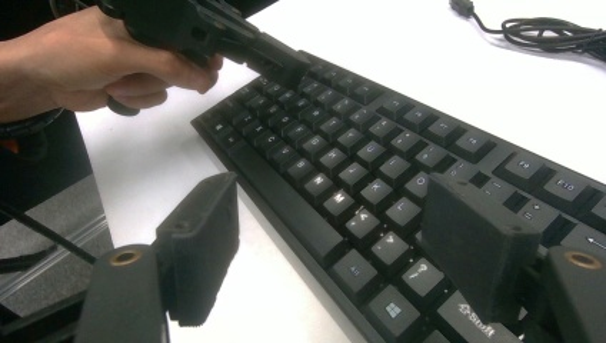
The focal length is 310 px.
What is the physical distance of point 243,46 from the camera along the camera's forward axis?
199mm

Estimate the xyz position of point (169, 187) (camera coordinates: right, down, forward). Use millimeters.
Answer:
(-107, 13, 248)

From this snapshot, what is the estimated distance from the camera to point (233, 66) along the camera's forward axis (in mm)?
361

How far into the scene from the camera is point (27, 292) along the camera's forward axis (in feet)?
3.568

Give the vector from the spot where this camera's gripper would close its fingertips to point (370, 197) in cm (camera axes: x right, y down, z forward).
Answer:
(2.8, 0.8, 5.5)

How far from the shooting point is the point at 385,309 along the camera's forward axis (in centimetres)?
13.1

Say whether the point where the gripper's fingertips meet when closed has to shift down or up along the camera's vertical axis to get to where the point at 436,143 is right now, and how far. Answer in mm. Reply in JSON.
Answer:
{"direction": "up", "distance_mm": 23}

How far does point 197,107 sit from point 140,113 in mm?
75

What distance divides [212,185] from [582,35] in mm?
281

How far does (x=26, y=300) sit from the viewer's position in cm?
106.4

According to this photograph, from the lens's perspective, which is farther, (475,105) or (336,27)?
(336,27)

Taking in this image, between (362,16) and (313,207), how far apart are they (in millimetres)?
281

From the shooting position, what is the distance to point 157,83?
8.73 inches

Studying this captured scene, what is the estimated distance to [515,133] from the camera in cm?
19.8

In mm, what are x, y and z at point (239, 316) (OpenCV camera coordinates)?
(-34, 77, 165)

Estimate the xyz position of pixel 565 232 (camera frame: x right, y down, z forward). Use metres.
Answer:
(0.111, 0.026, 0.130)

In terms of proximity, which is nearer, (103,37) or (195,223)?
(195,223)

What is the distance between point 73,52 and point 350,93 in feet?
0.604

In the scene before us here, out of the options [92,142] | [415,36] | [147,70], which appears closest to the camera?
[147,70]

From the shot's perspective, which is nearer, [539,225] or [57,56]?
[539,225]

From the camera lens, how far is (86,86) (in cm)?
20.4

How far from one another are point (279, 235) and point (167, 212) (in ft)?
0.311

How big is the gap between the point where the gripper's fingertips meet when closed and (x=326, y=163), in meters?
0.082

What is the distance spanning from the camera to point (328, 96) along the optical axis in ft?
0.776

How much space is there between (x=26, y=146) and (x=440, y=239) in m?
0.301

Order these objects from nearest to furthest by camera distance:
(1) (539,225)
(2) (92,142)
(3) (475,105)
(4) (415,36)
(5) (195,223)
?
(5) (195,223) → (1) (539,225) → (3) (475,105) → (4) (415,36) → (2) (92,142)

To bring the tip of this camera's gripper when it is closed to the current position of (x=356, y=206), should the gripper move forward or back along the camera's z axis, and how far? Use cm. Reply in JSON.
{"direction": "forward", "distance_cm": 5.7}
